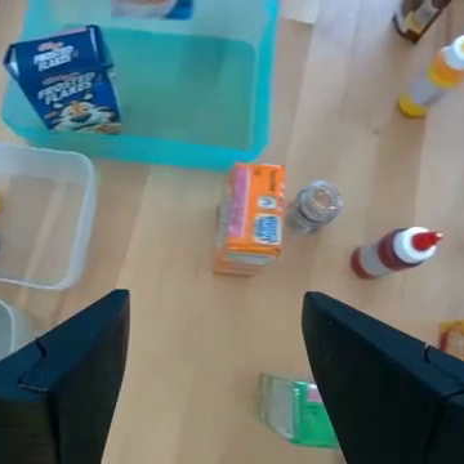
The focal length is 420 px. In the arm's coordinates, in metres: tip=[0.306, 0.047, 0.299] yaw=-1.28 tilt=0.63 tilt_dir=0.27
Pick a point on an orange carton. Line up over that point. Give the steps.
Orange carton: at (251, 208)
Where the gripper would land: (185, 345)
Error right in the image ≈ 0.047 m
Error up in the image ≈ 0.094 m
Image right, in the arm's axes = (cos(yaw), sin(yaw)) = (cos(-1.28), sin(-1.28)) = (0.287, -0.958)
Image up, in the arm's axes = (-sin(yaw), cos(yaw)) = (0.958, 0.287)
Move = error right × image right + error up × image up = 0.047 × (0.287, -0.958) + 0.094 × (0.958, 0.287) = (0.104, -0.018) m
Target = tip + move = (0.306, 0.047) + (0.104, -0.018) = (0.410, 0.029) m
Length of the move = √(0.104² + (-0.018)²) = 0.106 m
Lined up already (within 0.02 m)? 0.106 ≥ 0.02, so no
